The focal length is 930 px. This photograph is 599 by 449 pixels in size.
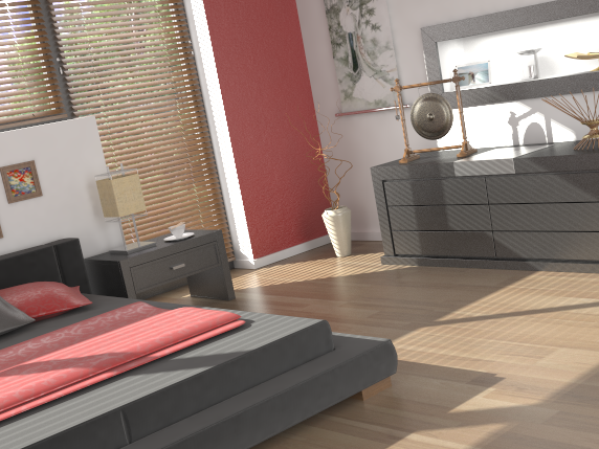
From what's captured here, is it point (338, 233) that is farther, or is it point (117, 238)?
point (338, 233)

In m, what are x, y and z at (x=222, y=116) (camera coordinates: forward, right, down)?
(6.20, -0.51, -0.71)

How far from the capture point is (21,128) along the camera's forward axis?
5476 mm

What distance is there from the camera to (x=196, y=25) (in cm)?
618

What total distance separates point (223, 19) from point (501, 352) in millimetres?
3350

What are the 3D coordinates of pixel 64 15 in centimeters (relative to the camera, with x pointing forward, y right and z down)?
(569, -141, -125)

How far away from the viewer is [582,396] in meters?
3.11

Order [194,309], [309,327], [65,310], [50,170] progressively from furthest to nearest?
[50,170] > [65,310] > [194,309] > [309,327]

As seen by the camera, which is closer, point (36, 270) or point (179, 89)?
point (36, 270)

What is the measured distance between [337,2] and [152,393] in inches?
154

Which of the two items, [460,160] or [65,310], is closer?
[65,310]

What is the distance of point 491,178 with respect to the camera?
16.4 ft

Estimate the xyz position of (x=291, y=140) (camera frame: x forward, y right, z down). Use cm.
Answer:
(656, -5, -59)

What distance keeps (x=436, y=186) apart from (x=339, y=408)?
7.12 feet

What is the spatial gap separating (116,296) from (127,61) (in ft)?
5.40

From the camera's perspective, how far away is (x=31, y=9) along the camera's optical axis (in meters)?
5.48

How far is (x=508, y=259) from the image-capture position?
199 inches

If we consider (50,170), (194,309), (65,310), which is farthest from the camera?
(50,170)

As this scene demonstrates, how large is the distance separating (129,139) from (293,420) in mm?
3147

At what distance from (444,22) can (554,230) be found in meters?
1.61

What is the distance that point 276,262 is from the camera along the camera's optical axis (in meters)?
6.43

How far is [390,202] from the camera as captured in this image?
559 cm

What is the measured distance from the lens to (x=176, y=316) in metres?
3.79
